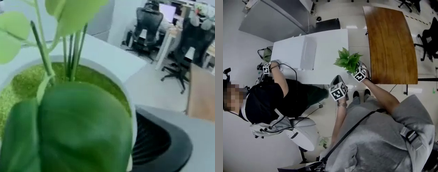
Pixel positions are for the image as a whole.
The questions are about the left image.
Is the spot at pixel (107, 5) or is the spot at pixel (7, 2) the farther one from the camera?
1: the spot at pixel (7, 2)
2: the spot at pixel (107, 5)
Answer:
2
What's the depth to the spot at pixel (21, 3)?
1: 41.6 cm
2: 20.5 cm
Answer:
2
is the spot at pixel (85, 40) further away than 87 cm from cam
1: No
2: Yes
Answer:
1
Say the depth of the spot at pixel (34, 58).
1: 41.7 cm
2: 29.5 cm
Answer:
2
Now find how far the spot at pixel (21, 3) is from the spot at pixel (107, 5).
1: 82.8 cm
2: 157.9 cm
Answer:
1
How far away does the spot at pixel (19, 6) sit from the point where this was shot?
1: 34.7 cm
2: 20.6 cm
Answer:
2
